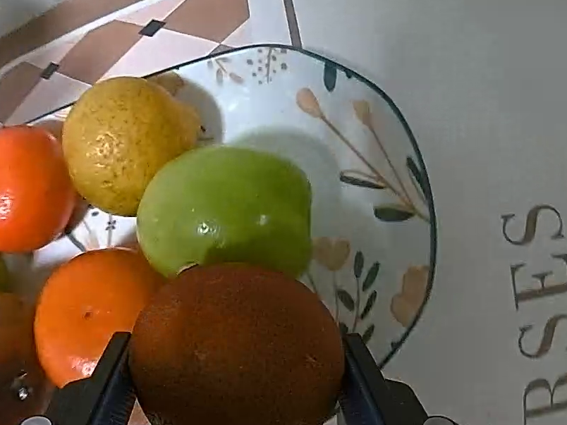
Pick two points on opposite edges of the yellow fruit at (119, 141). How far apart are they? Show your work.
Physical span ≈ 5.3 cm
Endpoints: (76, 189), (167, 89)
Span in pixels = √((167 − 76)² + (189 − 89)²) = 135 px
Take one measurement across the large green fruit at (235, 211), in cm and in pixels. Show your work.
Physical span ≈ 5.5 cm
Endpoints: (137, 210), (311, 212)
Span in pixels = √((311 − 137)² + (212 − 210)²) = 174 px
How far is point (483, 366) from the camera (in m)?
0.142
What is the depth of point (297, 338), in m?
0.096
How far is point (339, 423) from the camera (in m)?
0.156
